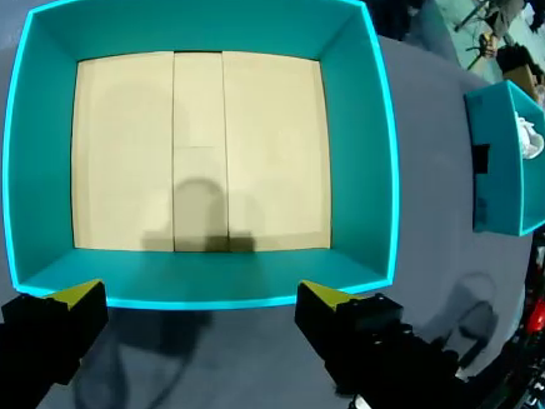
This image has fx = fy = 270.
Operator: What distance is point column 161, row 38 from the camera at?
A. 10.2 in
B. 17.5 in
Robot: A
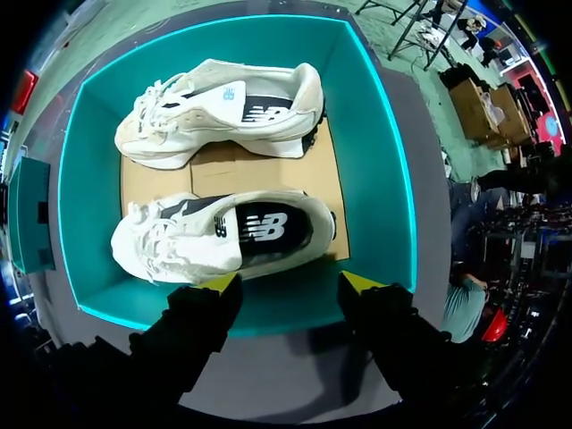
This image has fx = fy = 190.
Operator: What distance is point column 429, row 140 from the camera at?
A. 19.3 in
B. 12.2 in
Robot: B
